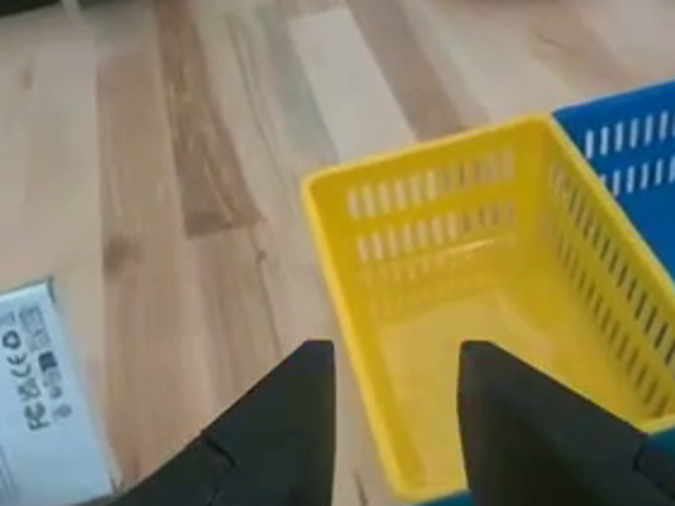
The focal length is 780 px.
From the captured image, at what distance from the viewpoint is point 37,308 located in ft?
0.931

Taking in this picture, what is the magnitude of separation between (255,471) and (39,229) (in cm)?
38.1

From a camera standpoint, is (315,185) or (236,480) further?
(315,185)

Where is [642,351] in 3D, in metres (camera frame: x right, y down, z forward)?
(0.112, 0.036, 0.291)

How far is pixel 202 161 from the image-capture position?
43.8 cm

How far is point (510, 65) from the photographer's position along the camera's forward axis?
0.464 metres

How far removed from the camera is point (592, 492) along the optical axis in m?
0.067

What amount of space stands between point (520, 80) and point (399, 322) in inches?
7.39

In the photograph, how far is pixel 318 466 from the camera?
7.9 centimetres

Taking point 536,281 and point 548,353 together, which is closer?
point 548,353

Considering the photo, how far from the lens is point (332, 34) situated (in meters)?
0.512

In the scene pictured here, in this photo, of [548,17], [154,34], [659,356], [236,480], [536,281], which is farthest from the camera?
[154,34]

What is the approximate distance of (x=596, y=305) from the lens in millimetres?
321

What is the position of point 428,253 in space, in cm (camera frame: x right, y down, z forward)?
(4.2, 0.0, 36.2)

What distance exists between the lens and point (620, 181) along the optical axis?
0.368 metres

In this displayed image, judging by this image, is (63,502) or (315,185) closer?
(63,502)

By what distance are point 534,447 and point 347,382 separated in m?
0.252

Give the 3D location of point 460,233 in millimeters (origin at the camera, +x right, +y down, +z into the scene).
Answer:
(56, -9, 361)

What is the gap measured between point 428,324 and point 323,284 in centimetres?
5.5

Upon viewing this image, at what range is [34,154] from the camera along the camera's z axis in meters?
0.462

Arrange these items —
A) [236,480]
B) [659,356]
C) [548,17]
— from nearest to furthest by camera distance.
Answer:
[236,480] < [659,356] < [548,17]

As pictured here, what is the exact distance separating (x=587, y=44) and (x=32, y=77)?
0.358 m

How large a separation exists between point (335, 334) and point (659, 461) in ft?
0.906
